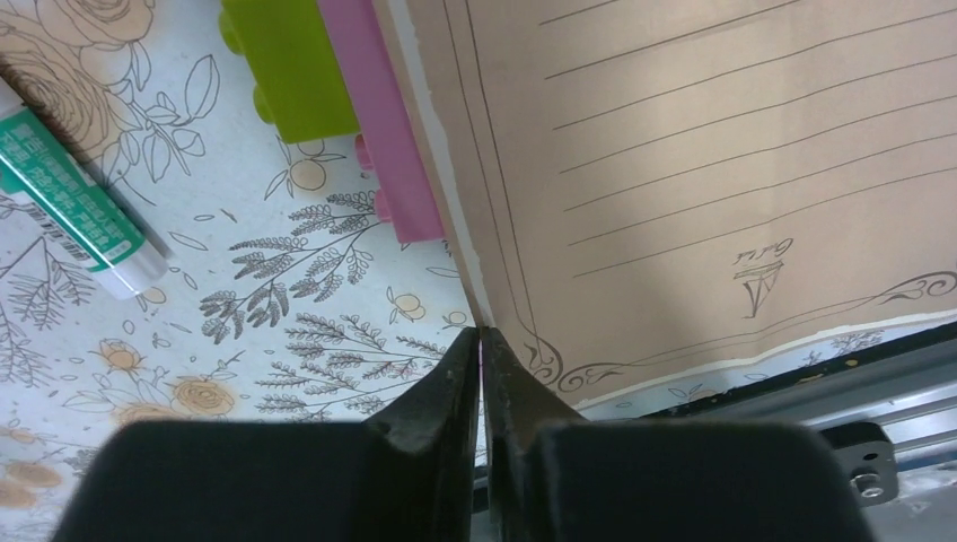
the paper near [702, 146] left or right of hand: Right.
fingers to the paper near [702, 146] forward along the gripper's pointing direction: 3.5cm.
